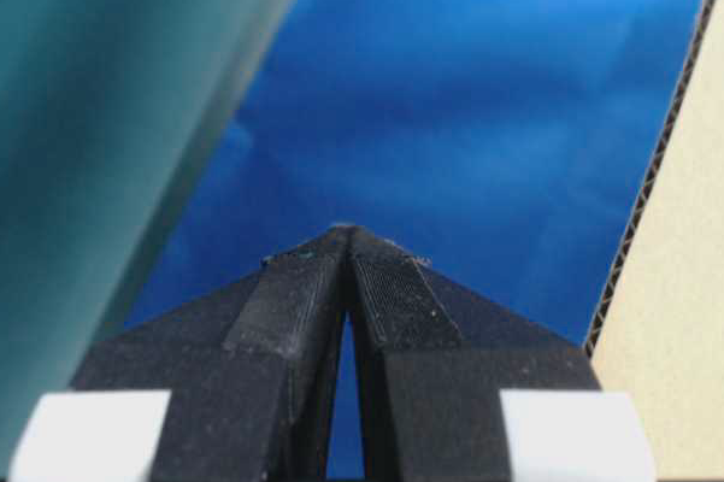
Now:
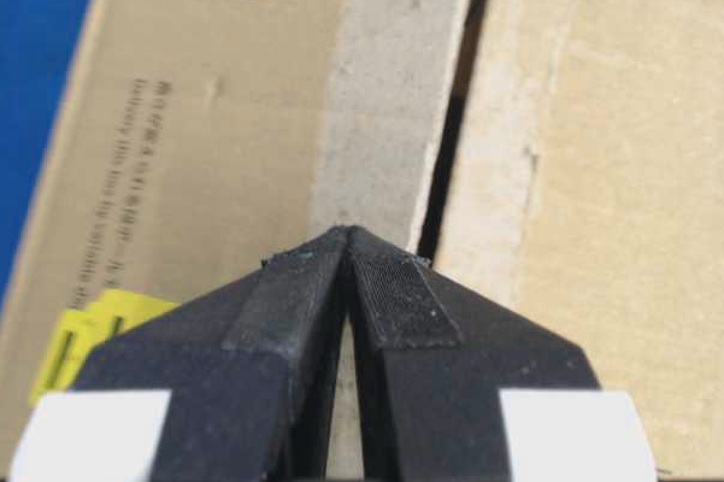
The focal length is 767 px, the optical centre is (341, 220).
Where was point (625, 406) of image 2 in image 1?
on the gripper
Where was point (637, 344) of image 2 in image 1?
out of view
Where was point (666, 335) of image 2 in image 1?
out of view
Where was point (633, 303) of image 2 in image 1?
out of view
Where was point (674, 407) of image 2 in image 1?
out of view
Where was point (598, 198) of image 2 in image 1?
out of view
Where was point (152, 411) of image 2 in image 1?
on the gripper
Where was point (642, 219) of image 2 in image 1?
out of view
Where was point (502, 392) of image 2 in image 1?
on the gripper
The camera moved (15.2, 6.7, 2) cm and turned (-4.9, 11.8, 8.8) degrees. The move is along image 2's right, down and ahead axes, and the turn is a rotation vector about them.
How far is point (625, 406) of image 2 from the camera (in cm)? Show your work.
In image 1: it moves with the camera, so can't triangulate
Depth ≈ 7.1 cm
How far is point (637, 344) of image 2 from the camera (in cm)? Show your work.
In image 1: out of view, so can't triangulate
Depth ≈ 20.9 cm
